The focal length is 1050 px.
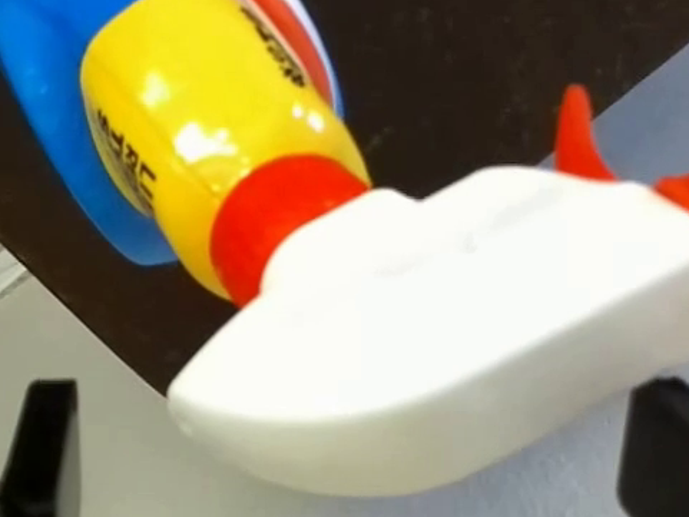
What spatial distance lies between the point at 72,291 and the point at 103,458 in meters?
0.501

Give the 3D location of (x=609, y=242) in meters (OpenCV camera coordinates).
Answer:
(0.037, -0.002, 0.161)

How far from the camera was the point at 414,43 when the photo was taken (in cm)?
43.3

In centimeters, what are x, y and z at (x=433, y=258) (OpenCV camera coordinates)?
(1.3, 0.0, 16.6)

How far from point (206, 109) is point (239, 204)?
2.4cm

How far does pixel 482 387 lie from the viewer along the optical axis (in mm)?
153

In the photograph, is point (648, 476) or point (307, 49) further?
point (307, 49)

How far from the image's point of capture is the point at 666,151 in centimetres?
79.6

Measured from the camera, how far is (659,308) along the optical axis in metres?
0.159

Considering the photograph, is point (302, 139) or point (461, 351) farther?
point (302, 139)

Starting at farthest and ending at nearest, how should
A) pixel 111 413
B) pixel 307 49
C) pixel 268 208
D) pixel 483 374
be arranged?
pixel 111 413, pixel 307 49, pixel 268 208, pixel 483 374

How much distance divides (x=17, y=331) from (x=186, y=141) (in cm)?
94.4

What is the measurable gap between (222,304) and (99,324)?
0.055m

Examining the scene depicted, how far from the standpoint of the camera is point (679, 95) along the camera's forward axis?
0.827 metres

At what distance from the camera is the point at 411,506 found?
0.702 meters

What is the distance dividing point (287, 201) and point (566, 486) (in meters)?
0.509

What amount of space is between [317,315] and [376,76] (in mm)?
281

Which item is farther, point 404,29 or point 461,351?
point 404,29

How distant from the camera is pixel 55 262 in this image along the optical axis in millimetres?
407

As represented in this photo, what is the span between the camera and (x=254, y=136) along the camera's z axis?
204mm

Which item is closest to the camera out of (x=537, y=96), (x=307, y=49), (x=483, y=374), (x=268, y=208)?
(x=483, y=374)

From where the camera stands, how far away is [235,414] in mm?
160

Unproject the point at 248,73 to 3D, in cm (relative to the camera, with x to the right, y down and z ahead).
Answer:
(-2.0, -3.8, 21.4)
